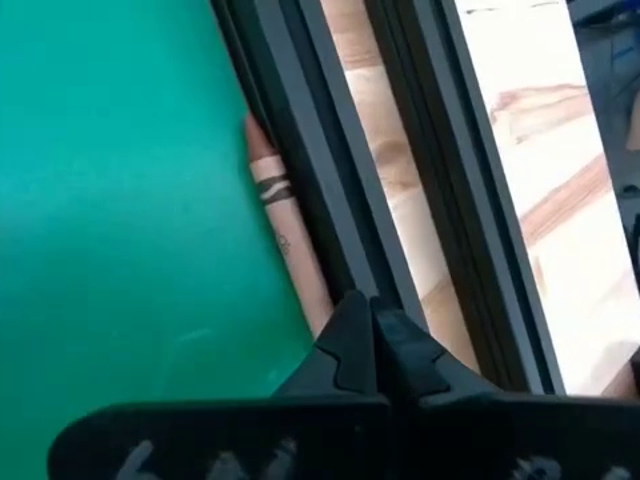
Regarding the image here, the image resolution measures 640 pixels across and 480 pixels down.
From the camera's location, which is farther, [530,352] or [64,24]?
[530,352]

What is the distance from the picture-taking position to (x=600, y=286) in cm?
19.5

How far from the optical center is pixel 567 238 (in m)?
0.18

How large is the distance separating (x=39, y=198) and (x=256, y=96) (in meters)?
0.06

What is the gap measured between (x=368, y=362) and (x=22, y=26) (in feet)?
0.34

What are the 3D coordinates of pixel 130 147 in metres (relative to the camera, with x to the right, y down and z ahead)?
(-0.046, -0.022, 0.105)

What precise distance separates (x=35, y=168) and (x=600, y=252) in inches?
8.64

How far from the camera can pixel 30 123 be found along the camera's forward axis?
9.4 centimetres

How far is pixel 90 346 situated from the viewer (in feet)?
0.32

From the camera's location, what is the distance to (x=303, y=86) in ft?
0.36

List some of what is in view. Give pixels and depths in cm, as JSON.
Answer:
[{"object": "brownish crayon", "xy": [286, 232], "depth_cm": 11.7}]

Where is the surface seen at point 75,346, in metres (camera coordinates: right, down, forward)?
(-0.054, 0.024, 0.096)

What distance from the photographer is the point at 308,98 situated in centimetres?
11.0

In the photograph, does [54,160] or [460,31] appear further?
[460,31]

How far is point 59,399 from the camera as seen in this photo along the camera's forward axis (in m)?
0.09

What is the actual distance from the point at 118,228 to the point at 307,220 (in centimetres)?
4.7

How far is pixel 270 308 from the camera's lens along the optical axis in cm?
11.9

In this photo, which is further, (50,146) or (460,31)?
(460,31)
